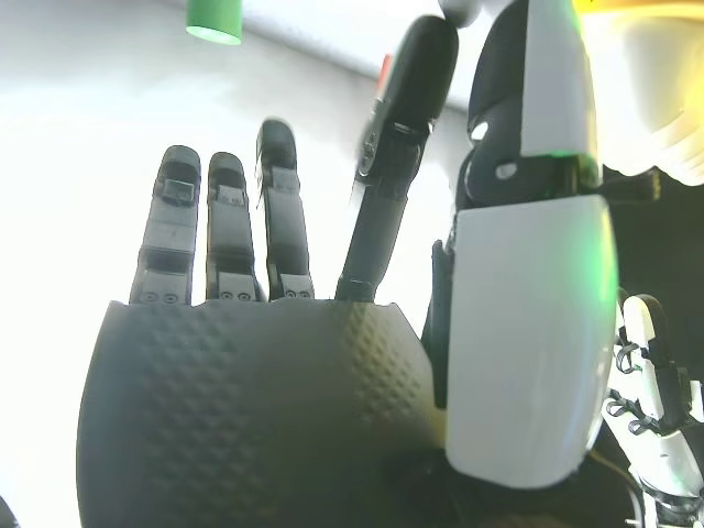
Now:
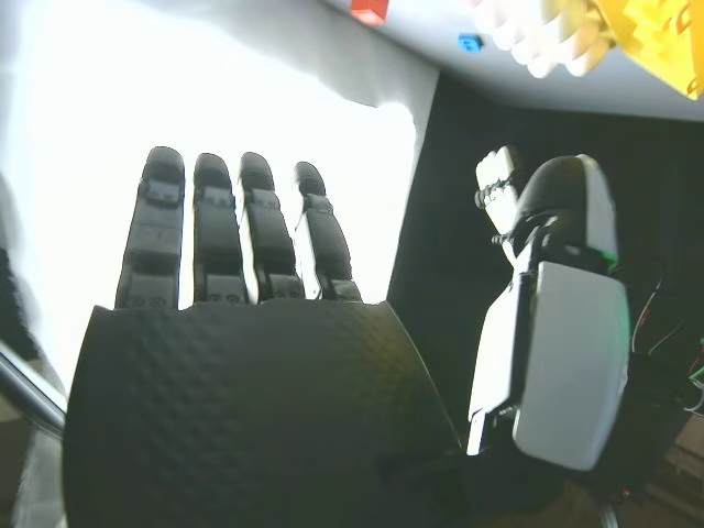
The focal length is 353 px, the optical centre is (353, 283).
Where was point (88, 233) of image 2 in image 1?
[74, 384]
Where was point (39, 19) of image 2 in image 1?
out of view
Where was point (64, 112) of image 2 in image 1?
[30, 263]
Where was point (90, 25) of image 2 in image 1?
[53, 158]
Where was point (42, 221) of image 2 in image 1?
[18, 382]
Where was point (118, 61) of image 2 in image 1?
[92, 192]
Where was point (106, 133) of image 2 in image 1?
[85, 276]
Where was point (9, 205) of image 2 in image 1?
out of view
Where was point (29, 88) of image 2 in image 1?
out of view
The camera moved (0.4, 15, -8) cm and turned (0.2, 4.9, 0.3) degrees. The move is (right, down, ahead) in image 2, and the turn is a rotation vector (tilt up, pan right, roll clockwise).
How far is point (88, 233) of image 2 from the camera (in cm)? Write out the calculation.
Match in image 1: (74, 384)
Lens distortion: too large to triangulate
Depth ≈ 36.9 cm
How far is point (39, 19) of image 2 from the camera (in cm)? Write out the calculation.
Match in image 1: out of view, so can't triangulate
Depth ≈ 27.9 cm
